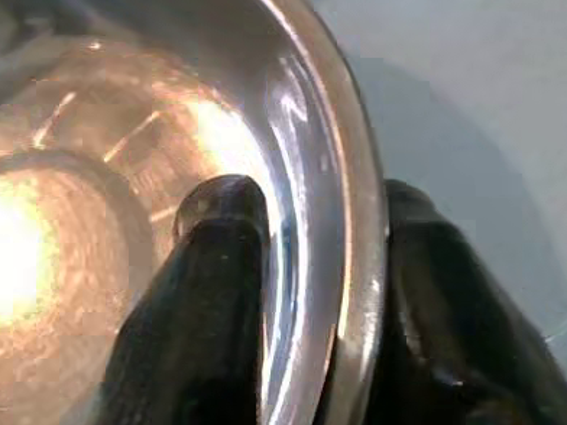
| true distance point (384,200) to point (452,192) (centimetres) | 3.6 |
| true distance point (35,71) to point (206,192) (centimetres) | 8.3 |
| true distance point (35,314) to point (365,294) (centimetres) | 8.1 |
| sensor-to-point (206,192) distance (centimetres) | 9.4 |
